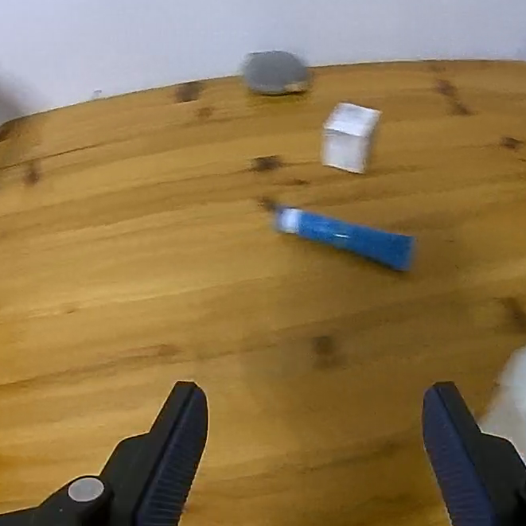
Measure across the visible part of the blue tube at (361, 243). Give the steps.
Real size ≈ 10.1 cm
Opposite edges: (273, 221), (412, 256)
Apparent size = √((412 - 273)² + (256 - 221)²) = 143 px
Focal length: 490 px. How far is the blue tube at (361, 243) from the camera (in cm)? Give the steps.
Distance = focal length × real size / apparent size = 490 × 10.1 / 143 = 34.6 cm
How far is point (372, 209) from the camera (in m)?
0.38
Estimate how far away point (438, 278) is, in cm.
33.9
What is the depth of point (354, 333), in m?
0.31
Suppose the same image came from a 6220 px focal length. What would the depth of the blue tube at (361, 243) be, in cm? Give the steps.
Distance = focal length × real size / apparent size = 6220 × 10.1 / 143 = 439.3 cm
